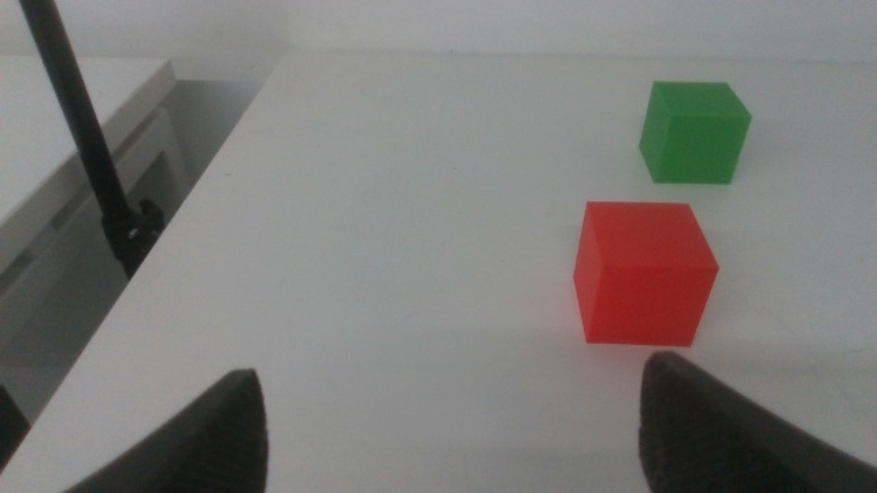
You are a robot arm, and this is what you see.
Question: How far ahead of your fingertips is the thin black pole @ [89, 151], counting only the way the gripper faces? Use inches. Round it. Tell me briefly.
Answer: Estimated 13 in.

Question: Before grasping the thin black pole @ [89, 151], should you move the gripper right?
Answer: No

